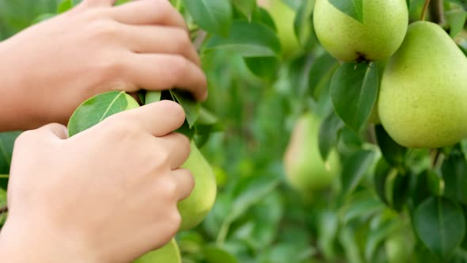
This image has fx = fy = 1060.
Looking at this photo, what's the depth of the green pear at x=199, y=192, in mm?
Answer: About 780 mm from the camera.
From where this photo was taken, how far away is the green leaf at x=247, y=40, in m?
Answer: 0.888 m from the camera.
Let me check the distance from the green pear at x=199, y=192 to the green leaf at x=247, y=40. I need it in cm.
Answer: About 16.6 cm apart.
